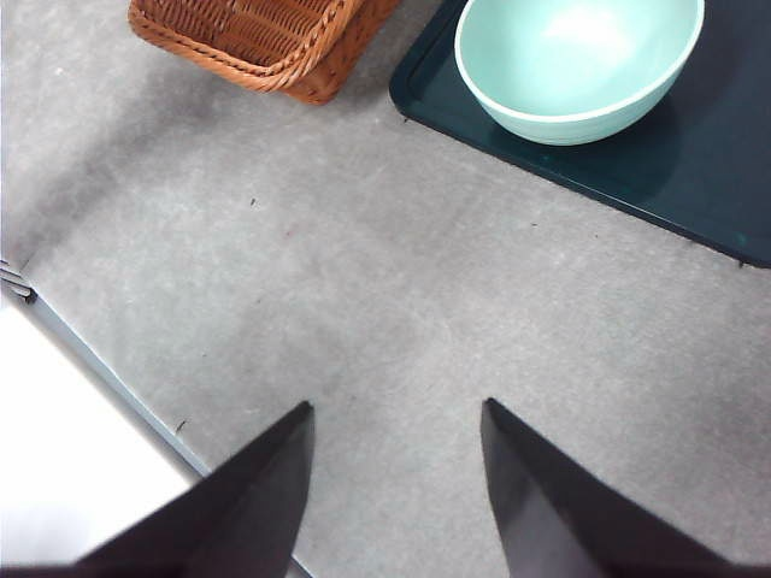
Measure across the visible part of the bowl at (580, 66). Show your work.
Real span ~ 10.4 cm
Edge pixels: (459, 72), (680, 72)
Span in pixels = 680 - 459 = 221 px
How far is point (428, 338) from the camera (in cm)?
30.7
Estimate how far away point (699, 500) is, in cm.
24.1
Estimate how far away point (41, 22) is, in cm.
55.9
